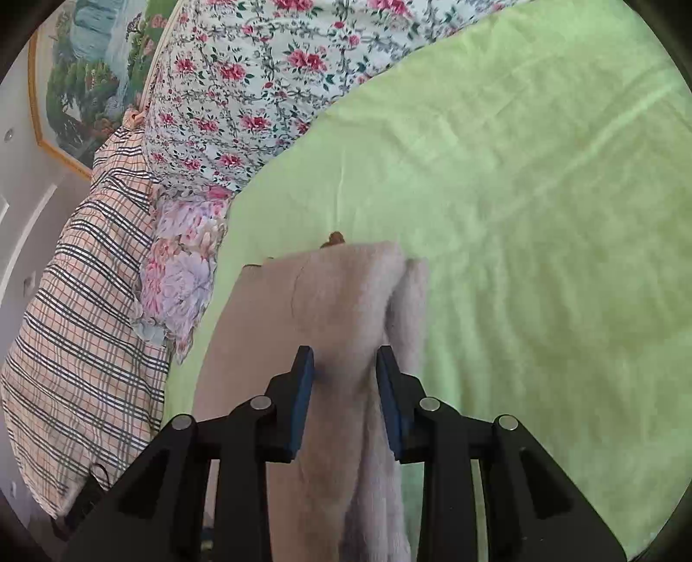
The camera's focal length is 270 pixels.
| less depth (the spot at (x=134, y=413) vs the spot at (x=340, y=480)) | The spot at (x=340, y=480). |
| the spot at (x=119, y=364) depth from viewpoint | 44 cm. |
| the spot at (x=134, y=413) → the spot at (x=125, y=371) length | 10 cm. |
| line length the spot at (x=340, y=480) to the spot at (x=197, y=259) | 59 cm. |
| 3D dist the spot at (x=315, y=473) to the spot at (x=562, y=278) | 15 cm. |
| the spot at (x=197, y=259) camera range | 56 cm. |
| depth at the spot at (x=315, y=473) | 10 cm. |
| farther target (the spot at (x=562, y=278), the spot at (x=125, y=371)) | The spot at (x=125, y=371). |
